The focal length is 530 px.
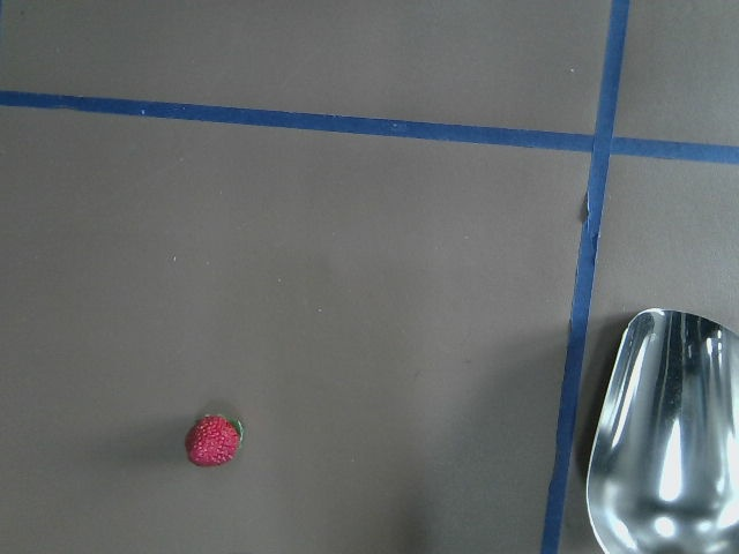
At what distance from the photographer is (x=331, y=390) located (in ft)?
1.112

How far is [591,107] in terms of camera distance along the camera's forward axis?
1.025 ft

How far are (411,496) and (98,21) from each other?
36.7 centimetres

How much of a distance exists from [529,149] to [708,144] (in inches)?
3.95

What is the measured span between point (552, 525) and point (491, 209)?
197mm

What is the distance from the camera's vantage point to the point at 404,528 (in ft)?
1.105

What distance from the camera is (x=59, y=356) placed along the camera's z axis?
361 mm

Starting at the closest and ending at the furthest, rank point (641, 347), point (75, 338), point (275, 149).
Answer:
1. point (641, 347)
2. point (275, 149)
3. point (75, 338)

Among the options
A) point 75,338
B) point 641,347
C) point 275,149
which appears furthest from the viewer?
point 75,338

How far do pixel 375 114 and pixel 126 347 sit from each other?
0.731ft

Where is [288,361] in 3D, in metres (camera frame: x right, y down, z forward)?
(-0.053, 0.055, 0.342)

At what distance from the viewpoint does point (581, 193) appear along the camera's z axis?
31.5cm

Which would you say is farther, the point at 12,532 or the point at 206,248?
the point at 12,532

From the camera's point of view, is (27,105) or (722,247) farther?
(27,105)

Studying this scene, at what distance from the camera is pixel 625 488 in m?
0.300

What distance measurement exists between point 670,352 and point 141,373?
32.6cm

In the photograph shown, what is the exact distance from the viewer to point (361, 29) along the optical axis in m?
0.327

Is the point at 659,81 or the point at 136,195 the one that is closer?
the point at 659,81

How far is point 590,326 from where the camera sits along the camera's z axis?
12.52 inches

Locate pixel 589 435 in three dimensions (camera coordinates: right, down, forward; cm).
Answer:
(13.1, 9.6, 32.1)

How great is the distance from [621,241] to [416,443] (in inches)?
6.85

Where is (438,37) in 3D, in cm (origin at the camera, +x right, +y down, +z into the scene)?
(4.0, -14.3, 32.2)

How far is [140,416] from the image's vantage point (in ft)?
1.165
